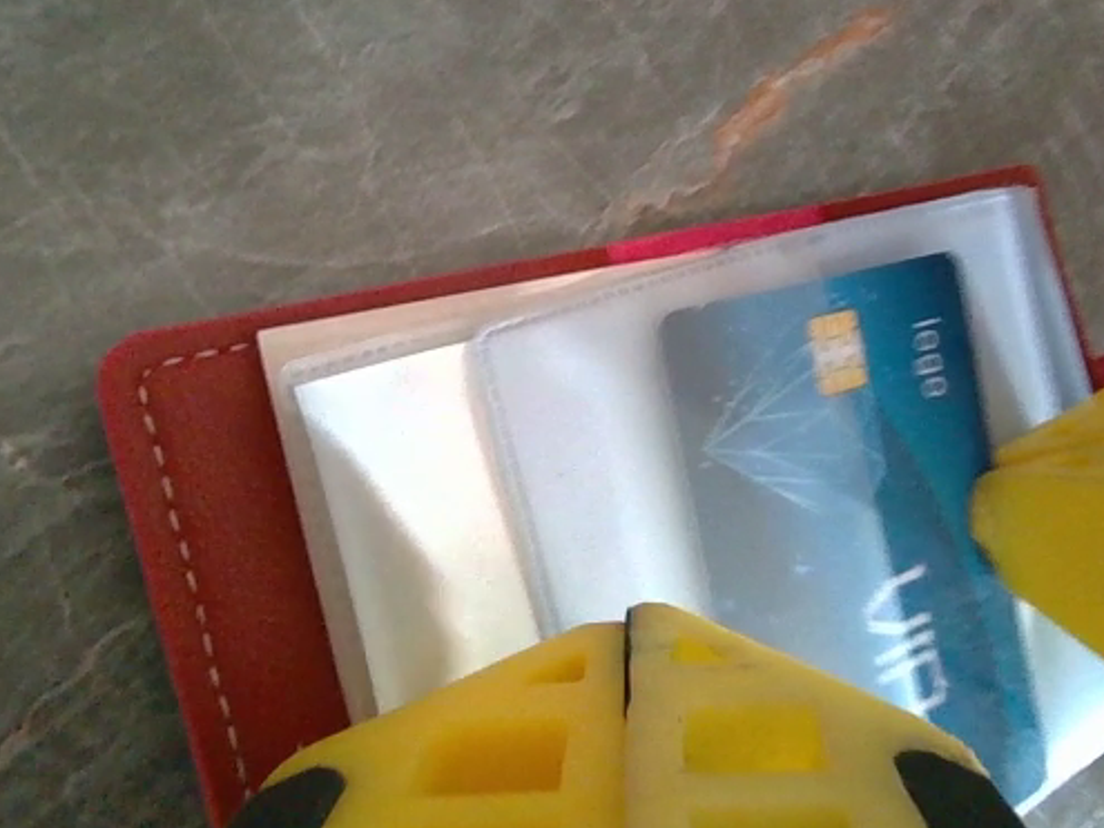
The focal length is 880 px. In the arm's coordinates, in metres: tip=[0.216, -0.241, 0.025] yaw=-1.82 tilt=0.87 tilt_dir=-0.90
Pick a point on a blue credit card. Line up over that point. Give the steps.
Blue credit card: pixel (866, 487)
Where the gripper would land: (566, 641)
Offset right in the picture ≈ 0.041 m
Offset up in the picture ≈ 0.019 m
Picture right, in the arm's axes = (cos(yaw), sin(yaw)) = (cos(-1.82), sin(-1.82)) = (-0.247, -0.969)
Picture up, in the arm's axes = (-sin(yaw), cos(yaw)) = (0.969, -0.247)
Move = offset right × picture right + offset up × picture up = 0.041 × (-0.247, -0.969) + 0.019 × (0.969, -0.247) = (0.008, -0.044) m
Target = tip + move = (0.216, -0.241) + (0.008, -0.044) = (0.224, -0.285) m
Distance to move = √(0.008² + (-0.044)²) = 0.045 m
Lined up before moving (within 0.02 m)? 0.045 ≥ 0.02, so no
